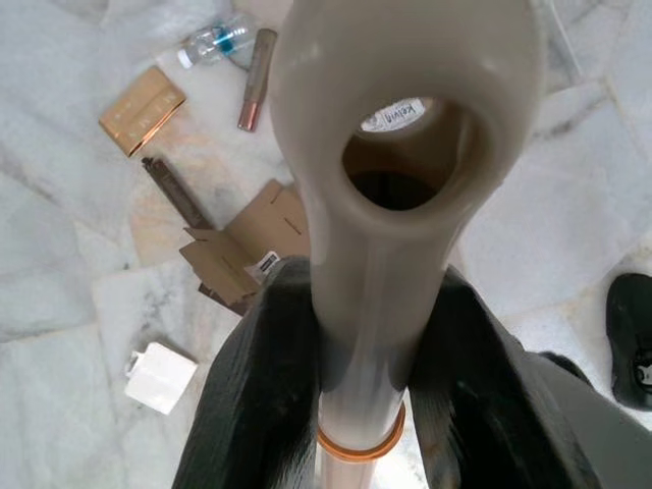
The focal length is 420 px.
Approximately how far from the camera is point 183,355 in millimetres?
683

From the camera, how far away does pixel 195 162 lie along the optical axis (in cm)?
68.0

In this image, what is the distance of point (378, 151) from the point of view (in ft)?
0.213

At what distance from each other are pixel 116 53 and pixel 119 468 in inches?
27.87

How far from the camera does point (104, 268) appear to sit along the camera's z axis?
704mm

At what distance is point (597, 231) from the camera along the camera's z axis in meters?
0.611

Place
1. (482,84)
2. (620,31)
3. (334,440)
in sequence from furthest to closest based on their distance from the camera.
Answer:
1. (620,31)
2. (334,440)
3. (482,84)

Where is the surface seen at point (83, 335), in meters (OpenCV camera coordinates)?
(-0.428, 0.162, 0.710)

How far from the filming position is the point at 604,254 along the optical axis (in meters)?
0.610

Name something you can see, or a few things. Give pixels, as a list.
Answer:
- beige handle [397,82]

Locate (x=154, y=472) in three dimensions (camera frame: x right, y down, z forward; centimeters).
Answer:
(-29.8, 38.9, 69.3)

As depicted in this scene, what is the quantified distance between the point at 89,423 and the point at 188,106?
569 mm

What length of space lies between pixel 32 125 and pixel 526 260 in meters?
0.858

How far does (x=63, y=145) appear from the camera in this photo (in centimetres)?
71.4

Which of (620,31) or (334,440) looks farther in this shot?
(620,31)

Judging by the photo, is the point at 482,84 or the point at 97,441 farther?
the point at 97,441

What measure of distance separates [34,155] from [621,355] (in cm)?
100.3

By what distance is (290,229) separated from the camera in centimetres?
65.2
